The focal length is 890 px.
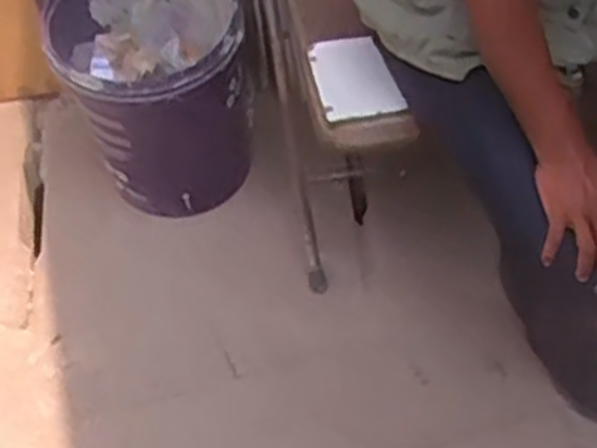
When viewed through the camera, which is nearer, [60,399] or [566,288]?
[566,288]

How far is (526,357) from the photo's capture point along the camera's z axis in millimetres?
1468

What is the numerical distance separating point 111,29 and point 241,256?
41.7 cm

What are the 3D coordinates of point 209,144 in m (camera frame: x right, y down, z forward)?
(-0.137, -0.123, 1.433)

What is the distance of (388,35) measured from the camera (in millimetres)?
1100

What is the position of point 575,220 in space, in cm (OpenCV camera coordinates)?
(31.0, -0.5, 98.3)

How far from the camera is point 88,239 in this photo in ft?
5.17

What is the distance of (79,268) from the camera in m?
1.56

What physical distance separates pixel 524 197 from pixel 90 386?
0.77 meters

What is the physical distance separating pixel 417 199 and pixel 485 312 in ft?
0.79

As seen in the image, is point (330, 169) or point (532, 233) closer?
point (532, 233)

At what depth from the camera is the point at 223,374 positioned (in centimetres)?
145.8

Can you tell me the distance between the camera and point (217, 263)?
1526mm

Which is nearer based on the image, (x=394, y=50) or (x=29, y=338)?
(x=394, y=50)

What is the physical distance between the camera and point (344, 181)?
152.0cm

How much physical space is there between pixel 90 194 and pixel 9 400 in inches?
14.94

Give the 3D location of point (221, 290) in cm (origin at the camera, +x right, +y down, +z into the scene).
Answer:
(-12.8, 11.2, 151.2)

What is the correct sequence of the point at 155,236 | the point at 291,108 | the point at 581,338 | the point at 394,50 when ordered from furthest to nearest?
the point at 155,236
the point at 291,108
the point at 581,338
the point at 394,50

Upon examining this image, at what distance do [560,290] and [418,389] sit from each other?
12.70 inches

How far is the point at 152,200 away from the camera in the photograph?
157.7 cm

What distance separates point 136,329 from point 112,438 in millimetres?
184

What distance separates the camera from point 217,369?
1.46 metres

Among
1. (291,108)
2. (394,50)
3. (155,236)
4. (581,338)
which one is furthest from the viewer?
(155,236)
